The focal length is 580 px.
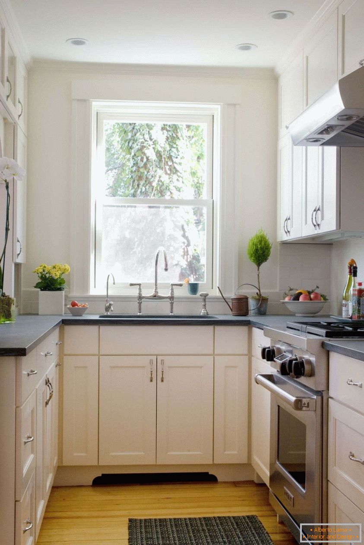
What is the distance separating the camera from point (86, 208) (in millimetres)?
3879

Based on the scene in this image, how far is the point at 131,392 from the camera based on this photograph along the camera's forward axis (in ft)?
10.8

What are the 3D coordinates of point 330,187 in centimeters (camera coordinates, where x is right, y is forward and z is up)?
(75, 295, 43)

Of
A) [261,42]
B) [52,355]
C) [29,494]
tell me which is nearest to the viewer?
[29,494]

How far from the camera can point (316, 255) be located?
3.96m

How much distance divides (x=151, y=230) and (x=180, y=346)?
1.03 meters

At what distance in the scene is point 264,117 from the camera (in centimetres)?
401

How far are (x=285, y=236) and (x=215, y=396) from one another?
44.5 inches

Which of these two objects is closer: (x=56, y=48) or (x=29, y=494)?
(x=29, y=494)

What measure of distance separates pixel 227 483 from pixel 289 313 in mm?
1220

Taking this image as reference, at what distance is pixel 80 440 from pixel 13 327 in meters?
0.90

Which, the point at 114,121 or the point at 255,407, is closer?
the point at 255,407

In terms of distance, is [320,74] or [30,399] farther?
[320,74]

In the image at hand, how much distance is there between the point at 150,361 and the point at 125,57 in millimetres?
1957

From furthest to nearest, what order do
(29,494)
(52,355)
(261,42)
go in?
(261,42)
(52,355)
(29,494)

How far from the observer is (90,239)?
389 cm

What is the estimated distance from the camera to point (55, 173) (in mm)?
3893

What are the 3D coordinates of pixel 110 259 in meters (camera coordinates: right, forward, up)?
(-0.49, 4.02, 0.09)

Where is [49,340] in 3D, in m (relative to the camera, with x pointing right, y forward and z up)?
(-0.63, 2.75, -0.32)

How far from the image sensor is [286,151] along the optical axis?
3.76 meters

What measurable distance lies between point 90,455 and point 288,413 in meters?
1.28

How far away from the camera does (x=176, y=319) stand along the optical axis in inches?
130

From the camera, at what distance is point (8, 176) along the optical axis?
271 cm
